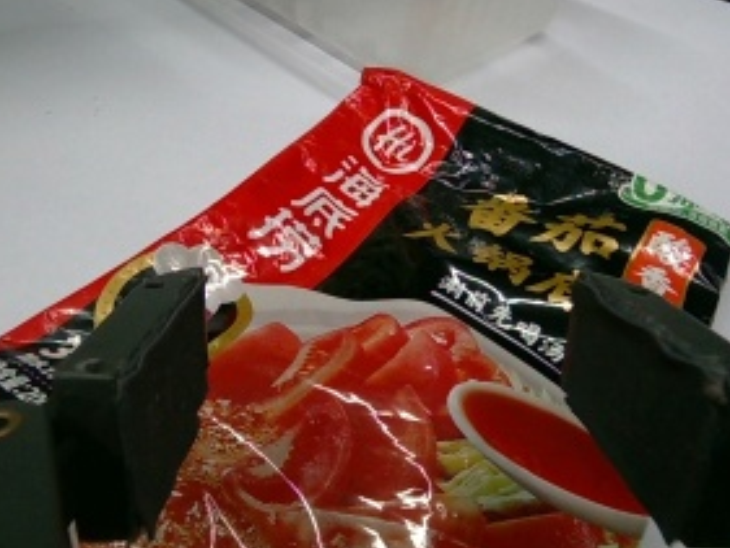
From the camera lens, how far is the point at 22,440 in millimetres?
59

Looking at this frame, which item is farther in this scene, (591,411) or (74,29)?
(74,29)

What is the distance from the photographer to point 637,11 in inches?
14.35

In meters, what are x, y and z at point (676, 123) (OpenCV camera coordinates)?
(0.151, -0.073, 0.280)

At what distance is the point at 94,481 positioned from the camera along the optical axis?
64 millimetres

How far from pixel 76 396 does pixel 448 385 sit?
0.083m

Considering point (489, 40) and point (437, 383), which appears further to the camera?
point (489, 40)

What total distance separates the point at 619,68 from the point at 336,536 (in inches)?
11.80

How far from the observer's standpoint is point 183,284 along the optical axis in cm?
8.9

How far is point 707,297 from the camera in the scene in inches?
6.50

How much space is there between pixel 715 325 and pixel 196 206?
187 mm

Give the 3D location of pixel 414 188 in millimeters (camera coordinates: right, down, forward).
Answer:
(17, -30, 197)

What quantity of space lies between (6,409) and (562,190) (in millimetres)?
171

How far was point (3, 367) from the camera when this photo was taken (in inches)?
4.62

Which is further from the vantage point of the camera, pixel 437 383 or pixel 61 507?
pixel 437 383

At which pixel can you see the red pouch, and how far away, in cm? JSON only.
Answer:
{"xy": [406, 341], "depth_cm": 13.6}

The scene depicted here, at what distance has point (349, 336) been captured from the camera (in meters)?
0.139

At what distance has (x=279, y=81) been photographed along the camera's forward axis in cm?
27.3
